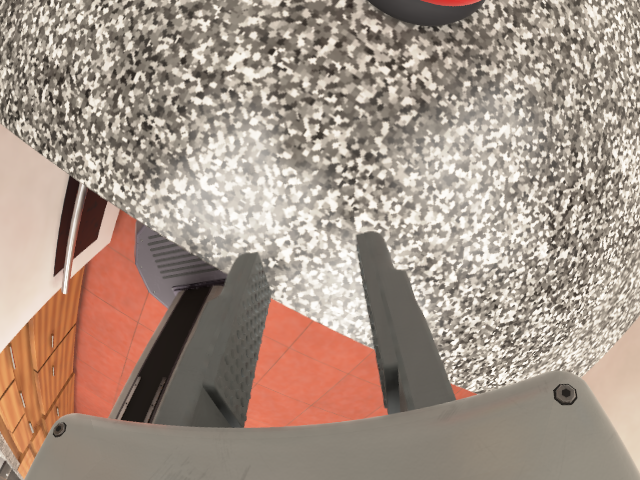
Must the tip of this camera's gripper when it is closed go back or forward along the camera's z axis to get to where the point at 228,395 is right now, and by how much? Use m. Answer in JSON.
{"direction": "back", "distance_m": 0.071}

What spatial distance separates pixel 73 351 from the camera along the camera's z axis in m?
1.48

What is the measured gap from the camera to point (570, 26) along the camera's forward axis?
15.9 cm

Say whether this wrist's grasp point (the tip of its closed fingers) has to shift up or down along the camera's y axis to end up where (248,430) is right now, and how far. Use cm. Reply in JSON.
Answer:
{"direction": "down", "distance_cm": 2.6}

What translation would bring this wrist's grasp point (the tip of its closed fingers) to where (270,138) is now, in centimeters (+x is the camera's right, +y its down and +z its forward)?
(-3.0, -7.4, 6.2)

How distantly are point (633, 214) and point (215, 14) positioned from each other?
42.7 cm

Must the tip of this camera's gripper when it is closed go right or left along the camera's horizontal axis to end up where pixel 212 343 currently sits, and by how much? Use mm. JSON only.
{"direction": "left", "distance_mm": 26}

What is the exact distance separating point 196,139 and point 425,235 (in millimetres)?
184

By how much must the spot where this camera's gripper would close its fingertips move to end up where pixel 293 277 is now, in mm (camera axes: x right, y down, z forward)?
(-18, 24, 110)

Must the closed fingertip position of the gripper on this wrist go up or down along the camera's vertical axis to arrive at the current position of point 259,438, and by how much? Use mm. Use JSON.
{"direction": "down", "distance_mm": 25}

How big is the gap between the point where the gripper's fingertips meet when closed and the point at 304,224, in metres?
0.09

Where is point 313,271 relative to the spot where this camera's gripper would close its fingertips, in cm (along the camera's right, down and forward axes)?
(-0.2, 1.9, 10.7)

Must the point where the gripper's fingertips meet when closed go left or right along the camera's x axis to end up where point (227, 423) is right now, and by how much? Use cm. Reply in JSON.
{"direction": "left", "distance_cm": 2.2}

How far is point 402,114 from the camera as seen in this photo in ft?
0.66

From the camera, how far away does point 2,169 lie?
378 mm

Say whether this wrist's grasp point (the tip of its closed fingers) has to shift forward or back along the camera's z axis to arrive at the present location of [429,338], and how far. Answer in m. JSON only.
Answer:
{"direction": "back", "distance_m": 0.076}

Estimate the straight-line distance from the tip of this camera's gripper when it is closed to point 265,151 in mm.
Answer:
99

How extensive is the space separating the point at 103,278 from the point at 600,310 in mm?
1768

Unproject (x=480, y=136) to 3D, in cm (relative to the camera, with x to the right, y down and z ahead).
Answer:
(11.6, -7.5, 20.5)

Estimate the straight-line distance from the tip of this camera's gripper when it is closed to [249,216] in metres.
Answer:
0.10
